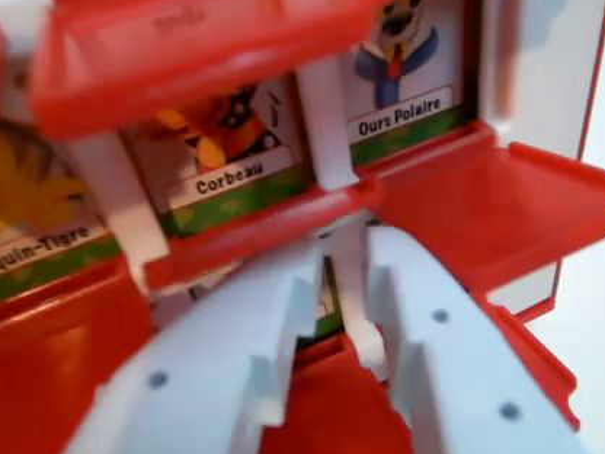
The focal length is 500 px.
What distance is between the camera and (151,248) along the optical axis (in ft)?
0.25

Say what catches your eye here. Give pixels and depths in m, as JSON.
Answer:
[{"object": "Corbeau card", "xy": [220, 153], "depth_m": 0.077}]

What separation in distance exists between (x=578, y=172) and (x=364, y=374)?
5.4 centimetres

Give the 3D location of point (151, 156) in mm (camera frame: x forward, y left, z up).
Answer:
(73, 22, 10)

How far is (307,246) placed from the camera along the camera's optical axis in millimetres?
81

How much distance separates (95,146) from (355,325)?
6.3 centimetres

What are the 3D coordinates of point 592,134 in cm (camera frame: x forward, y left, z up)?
(14.1, -8.2, 2.6)

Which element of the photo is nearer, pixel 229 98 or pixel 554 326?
pixel 229 98

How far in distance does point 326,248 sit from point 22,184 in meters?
0.05

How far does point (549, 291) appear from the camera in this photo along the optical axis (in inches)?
4.74

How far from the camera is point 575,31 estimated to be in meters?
0.08

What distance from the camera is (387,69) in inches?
3.12

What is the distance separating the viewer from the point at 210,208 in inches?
3.22

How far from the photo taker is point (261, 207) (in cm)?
8.6

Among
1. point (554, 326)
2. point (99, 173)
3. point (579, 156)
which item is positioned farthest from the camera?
point (554, 326)

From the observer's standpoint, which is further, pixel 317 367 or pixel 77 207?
pixel 317 367

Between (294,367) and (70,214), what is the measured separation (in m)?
0.05

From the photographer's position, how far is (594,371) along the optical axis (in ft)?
0.43
